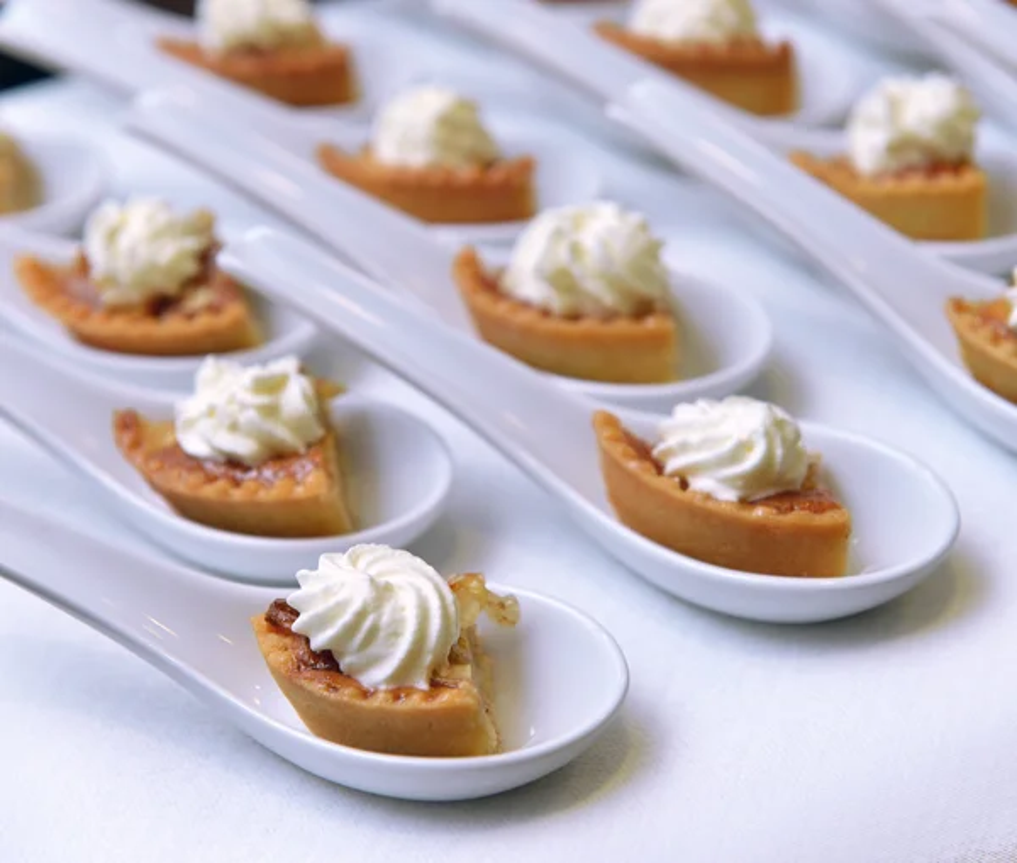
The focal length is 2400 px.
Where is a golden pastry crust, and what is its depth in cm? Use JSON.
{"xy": [722, 523], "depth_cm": 30.6}
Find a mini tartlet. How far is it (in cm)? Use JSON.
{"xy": [373, 689], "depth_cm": 28.0}
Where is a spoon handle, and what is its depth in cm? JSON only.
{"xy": [805, 214], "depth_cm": 37.1}
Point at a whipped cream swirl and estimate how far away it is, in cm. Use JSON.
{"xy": [378, 616], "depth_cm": 28.2}
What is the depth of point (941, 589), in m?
0.313
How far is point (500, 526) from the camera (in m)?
0.332
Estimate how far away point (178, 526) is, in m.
0.319
